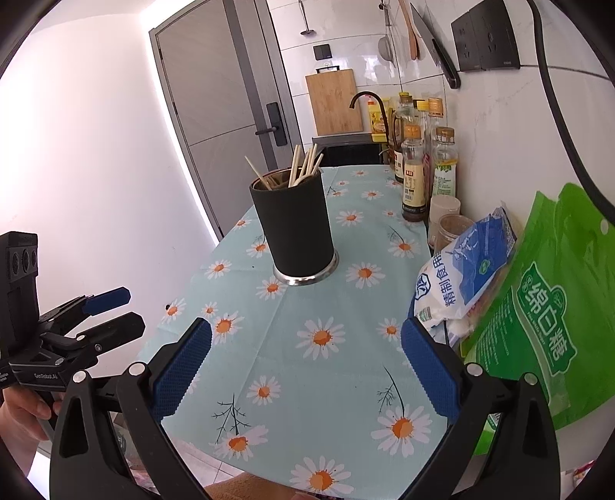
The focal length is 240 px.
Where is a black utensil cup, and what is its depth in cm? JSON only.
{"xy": [293, 215], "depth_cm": 31.9}
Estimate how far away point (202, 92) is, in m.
1.174
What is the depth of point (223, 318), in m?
0.358
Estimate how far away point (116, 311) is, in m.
1.100
